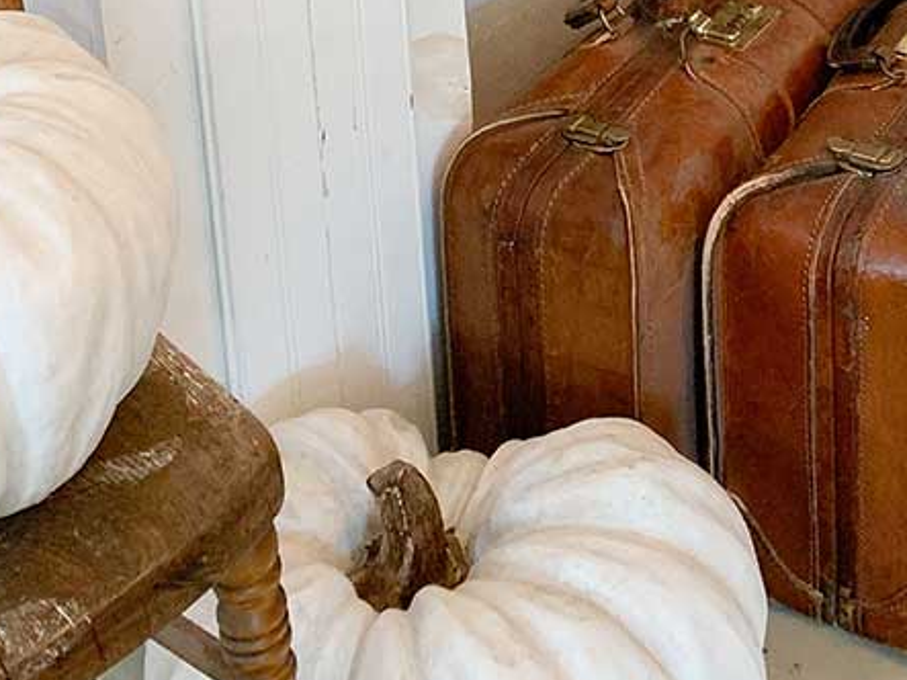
Quick one: the white pumpkin at (508, 674) or the brass latch at (733, 23), which is farther out from the camera?
Answer:
The brass latch.
Tell me the distance from the camera to the spot at (109, 273).
Answer:
About 1.61 m.
Along the viewing direction, how far away is the spot at (392, 609)?
Answer:
About 1.91 m.
Need depth of the spot at (580, 87) from the camera.
Answer:
About 2.13 m.
So how far away from us is the spot at (713, 422) in this picture?
Answer:
About 2.11 m.
